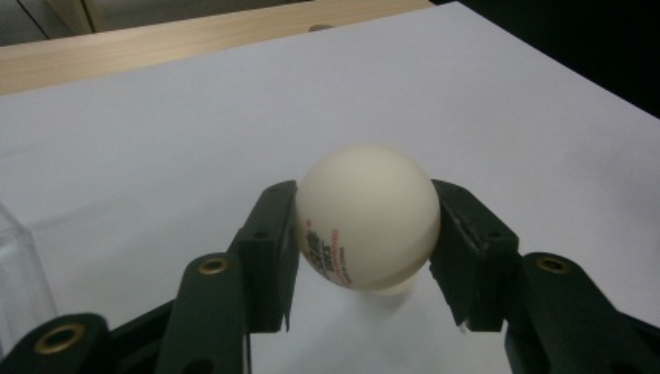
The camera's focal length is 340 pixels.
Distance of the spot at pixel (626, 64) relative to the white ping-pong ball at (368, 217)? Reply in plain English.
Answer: About 86.9 centimeters apart.
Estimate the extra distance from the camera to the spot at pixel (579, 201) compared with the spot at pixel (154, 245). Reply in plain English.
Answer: Around 9.7 centimeters, I think.
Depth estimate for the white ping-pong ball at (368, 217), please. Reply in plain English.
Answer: It's roughly 6.5 centimeters from the lens.
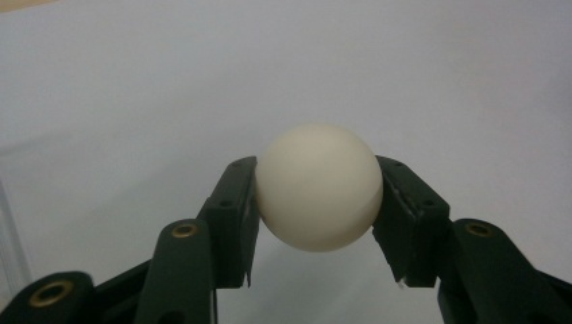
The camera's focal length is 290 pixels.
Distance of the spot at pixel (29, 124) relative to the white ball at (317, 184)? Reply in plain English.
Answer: About 19.9 centimeters apart.
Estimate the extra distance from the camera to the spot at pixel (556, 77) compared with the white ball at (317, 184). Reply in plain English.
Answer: Around 21.0 centimeters, I think.
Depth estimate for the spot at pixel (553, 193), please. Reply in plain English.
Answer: It's roughly 21.1 centimeters from the lens.
